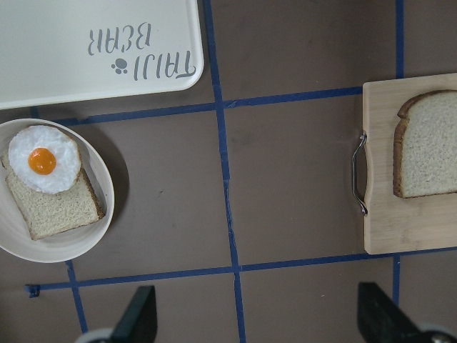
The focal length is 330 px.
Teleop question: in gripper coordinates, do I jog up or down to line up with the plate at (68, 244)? down
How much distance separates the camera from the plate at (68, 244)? 47.4 cm
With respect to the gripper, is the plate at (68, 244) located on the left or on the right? left
